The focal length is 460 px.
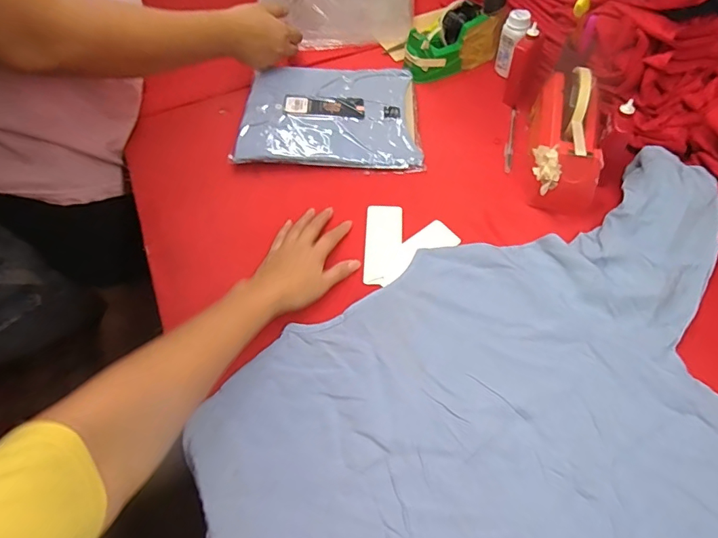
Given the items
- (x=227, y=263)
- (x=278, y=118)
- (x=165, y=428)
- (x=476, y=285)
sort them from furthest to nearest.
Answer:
(x=278, y=118) > (x=227, y=263) > (x=476, y=285) > (x=165, y=428)

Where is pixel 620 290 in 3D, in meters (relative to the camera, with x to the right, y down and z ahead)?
(0.301, 0.024, 0.520)

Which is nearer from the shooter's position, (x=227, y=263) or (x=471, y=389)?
(x=471, y=389)

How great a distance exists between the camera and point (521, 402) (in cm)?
46.5

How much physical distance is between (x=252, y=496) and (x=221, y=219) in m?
0.34

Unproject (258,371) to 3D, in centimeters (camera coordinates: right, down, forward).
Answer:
(-10.5, 10.7, 49.9)

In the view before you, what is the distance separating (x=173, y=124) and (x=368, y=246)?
0.36m

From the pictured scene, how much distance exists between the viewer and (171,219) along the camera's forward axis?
61.8cm

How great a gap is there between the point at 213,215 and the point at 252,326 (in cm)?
23.7

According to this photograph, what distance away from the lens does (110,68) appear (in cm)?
59.0

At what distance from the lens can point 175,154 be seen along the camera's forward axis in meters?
0.65

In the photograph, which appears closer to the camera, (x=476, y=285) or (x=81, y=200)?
(x=476, y=285)

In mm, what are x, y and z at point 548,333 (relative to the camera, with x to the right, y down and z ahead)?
(208, 69, 499)

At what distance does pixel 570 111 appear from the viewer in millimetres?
575

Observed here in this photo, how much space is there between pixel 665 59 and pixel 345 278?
480 millimetres

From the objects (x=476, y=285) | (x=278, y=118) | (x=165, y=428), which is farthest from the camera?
(x=278, y=118)

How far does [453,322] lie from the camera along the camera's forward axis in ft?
1.69

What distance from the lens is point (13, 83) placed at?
0.53 m

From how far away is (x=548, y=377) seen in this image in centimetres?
47.5

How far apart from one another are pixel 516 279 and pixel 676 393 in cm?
19.3

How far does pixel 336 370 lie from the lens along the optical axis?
0.50m

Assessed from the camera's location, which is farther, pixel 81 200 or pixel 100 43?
pixel 81 200

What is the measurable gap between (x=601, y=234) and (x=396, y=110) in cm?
34.7
